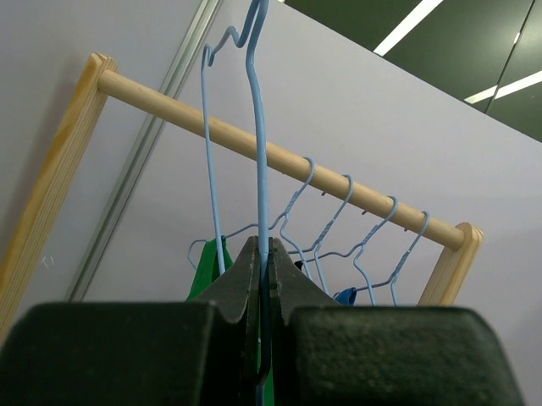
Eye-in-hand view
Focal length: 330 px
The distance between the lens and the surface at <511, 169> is 79.9 cm.
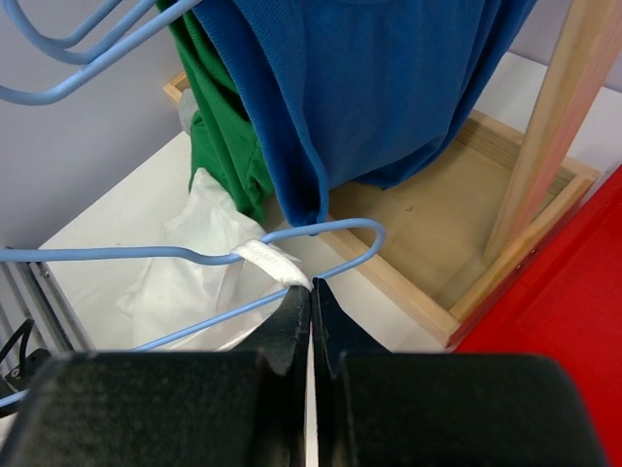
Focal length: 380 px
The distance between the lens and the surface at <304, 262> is 46.9 cm.
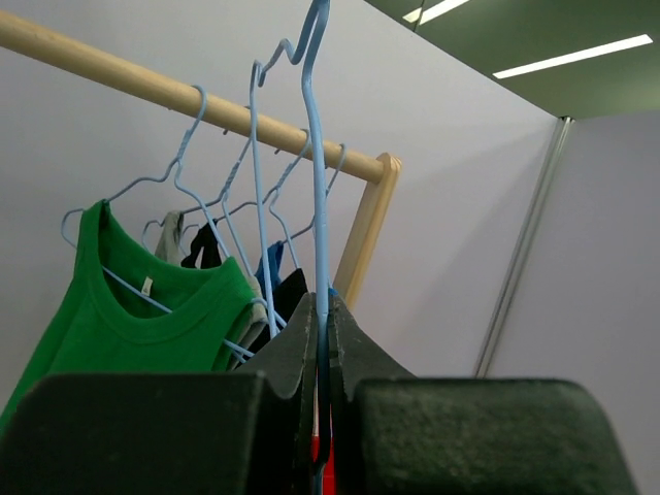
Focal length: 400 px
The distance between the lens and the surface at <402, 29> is 84.1 cm.
